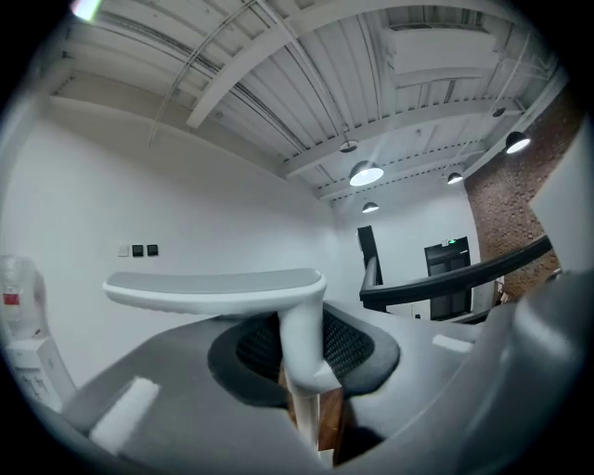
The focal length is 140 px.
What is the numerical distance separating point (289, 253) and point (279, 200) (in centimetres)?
97.4

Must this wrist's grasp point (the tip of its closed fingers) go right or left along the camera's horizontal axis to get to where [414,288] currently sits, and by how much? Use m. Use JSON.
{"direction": "right", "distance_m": 0.436}

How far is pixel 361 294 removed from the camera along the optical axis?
52.0cm

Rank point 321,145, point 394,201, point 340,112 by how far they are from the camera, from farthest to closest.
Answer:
point 394,201, point 321,145, point 340,112

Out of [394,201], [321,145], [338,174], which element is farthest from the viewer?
[394,201]

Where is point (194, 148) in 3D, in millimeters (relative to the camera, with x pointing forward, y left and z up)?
(1226, 1154, 949)

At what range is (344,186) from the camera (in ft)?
13.119

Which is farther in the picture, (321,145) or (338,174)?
(338,174)

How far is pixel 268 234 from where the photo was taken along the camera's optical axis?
2096 mm

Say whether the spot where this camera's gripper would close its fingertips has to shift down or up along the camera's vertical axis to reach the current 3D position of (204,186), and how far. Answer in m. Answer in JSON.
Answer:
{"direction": "up", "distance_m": 0.558}

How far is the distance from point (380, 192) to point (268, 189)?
185.27 inches

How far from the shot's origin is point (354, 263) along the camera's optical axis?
17.758ft

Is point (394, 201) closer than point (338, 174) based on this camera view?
No

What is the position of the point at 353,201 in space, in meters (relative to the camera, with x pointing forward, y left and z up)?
(5.491, -2.303, 1.299)

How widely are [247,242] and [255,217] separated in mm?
403

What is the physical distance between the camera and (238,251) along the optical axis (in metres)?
1.570

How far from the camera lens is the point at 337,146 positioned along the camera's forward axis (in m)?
2.167

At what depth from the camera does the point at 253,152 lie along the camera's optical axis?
2066 mm

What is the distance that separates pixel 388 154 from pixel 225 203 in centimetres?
375.2

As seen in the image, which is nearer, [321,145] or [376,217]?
[321,145]

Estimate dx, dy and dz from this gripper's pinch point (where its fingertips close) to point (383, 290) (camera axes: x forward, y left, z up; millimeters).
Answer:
(372, -334, -176)

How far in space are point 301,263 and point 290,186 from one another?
1.645 meters

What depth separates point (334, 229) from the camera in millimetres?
5280

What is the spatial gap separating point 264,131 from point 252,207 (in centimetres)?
120.6

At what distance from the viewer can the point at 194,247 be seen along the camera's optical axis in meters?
1.147

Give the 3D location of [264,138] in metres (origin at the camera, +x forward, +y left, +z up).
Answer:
(2.002, 0.540, 1.541)

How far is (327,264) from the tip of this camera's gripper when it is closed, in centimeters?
393.4
